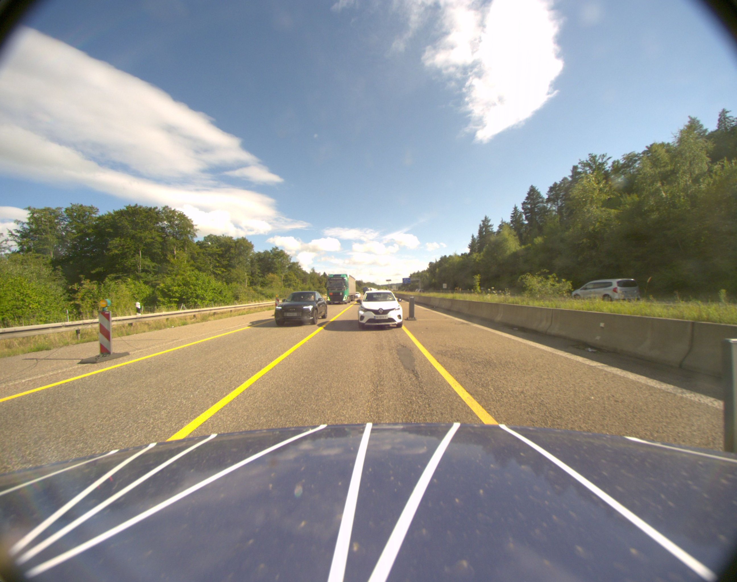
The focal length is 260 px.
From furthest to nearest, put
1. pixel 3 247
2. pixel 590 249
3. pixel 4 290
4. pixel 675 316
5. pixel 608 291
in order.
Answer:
1. pixel 3 247
2. pixel 590 249
3. pixel 608 291
4. pixel 4 290
5. pixel 675 316

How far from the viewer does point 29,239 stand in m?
61.0

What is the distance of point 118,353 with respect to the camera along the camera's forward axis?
7.73 m

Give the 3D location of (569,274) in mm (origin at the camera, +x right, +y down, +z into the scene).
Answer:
(27820, -2632, 36173)

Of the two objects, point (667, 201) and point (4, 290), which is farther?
point (667, 201)

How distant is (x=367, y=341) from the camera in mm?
8548

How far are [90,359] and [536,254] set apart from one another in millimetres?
52696

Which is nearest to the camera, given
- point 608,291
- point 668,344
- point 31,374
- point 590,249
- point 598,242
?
point 668,344

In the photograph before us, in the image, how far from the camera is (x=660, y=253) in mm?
23737

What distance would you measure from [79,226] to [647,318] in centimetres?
9736

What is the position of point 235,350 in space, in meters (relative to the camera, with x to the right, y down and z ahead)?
(-4.01, 1.69, 7.71)

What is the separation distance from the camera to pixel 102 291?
2236cm

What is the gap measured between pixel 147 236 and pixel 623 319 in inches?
3054

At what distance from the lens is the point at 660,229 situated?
2380 cm

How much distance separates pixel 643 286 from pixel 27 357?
2868 cm

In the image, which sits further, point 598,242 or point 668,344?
point 598,242

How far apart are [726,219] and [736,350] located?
27.5 metres

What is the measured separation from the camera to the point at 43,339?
832 cm

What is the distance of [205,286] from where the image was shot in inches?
1091

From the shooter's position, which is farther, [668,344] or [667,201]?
[667,201]

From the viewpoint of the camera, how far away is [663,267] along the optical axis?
1003 inches

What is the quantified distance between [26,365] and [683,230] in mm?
38815

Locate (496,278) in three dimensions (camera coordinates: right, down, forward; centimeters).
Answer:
(2759, -345, 5636)
